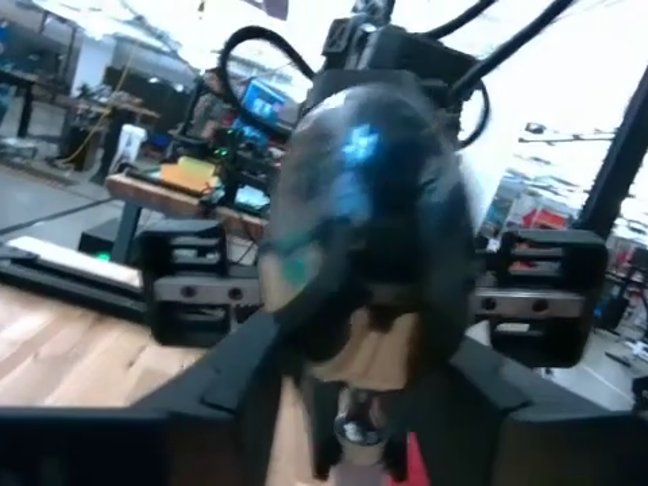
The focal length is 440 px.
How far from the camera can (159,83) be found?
4498mm

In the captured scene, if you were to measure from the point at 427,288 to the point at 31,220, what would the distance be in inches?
156.21

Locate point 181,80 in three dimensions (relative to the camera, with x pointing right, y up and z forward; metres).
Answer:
(-1.492, 1.700, 4.511)

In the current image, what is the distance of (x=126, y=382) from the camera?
0.418 meters

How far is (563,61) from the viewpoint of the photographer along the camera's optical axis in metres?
4.028

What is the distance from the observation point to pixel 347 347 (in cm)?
7.4

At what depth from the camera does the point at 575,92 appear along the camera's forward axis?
4.071 metres

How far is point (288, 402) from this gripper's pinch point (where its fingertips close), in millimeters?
406

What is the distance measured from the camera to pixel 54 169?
455.0cm

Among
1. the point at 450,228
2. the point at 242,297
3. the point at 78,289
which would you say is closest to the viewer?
the point at 450,228

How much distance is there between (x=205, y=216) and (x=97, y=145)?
12.294ft

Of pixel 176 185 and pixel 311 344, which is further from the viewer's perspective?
pixel 176 185

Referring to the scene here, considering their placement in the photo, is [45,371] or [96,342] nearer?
[45,371]

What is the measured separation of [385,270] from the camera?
67 millimetres

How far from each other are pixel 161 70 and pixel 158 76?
62 millimetres

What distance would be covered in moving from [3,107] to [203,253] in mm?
5592

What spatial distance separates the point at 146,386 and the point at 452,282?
1.402 ft

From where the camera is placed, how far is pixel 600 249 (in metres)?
0.171

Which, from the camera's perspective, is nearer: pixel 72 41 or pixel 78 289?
pixel 78 289

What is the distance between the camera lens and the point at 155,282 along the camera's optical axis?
180 mm

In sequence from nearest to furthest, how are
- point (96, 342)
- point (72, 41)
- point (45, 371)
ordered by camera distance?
point (45, 371), point (96, 342), point (72, 41)

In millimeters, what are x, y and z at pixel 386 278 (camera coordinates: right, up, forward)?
(10, -5, 68)

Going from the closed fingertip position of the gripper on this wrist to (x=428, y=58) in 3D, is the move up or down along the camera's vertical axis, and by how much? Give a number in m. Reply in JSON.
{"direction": "up", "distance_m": 0.111}

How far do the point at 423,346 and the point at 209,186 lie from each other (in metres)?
1.767

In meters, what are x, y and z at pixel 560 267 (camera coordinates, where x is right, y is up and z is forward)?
(0.096, -0.010, 0.181)

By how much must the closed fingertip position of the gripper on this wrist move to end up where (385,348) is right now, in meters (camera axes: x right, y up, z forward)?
(0.005, 0.002, -0.035)

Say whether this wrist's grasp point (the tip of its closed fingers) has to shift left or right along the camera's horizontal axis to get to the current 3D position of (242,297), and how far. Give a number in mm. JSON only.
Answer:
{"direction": "left", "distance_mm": 40}
